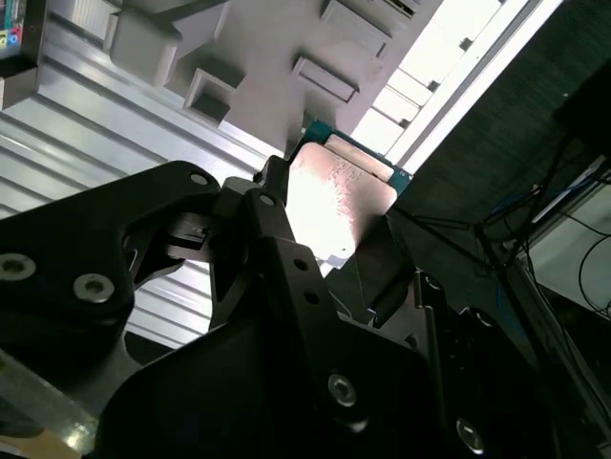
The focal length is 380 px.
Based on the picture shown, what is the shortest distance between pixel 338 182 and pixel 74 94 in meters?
0.33

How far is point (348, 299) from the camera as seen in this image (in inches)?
65.76

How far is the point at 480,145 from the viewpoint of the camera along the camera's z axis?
47.79 inches

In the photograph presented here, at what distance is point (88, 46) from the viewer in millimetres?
326

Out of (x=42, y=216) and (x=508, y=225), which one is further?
(x=508, y=225)

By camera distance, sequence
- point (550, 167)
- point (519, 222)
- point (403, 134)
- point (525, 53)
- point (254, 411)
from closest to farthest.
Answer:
point (254, 411) → point (403, 134) → point (525, 53) → point (550, 167) → point (519, 222)

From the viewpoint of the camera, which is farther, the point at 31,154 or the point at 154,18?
the point at 31,154

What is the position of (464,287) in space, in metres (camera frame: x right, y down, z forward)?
(0.668, 0.254, 1.573)

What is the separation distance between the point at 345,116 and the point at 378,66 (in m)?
0.05

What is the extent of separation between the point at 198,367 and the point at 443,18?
0.32m

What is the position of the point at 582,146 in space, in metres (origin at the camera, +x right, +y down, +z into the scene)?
(0.884, -0.253, 1.186)

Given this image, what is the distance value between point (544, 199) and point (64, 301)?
1.26 metres

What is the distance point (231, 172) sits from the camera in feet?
1.28

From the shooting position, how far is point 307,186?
144 mm

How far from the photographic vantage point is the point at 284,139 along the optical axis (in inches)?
14.15

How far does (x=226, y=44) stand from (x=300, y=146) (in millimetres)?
222

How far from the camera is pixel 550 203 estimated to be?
1.06 metres

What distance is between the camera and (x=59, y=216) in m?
0.07

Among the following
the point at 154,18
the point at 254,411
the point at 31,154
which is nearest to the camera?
the point at 254,411

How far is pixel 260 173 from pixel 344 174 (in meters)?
0.03

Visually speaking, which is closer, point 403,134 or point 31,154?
point 403,134

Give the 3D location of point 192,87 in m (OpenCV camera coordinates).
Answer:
(-0.088, -0.109, 0.296)

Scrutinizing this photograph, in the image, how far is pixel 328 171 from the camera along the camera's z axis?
5.54 inches
